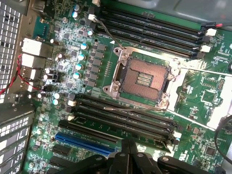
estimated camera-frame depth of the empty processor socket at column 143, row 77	20.1 cm
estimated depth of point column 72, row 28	20.1 cm
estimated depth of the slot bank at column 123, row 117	20.5 cm
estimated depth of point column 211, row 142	20.2 cm
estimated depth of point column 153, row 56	19.7 cm
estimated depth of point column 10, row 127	17.3 cm
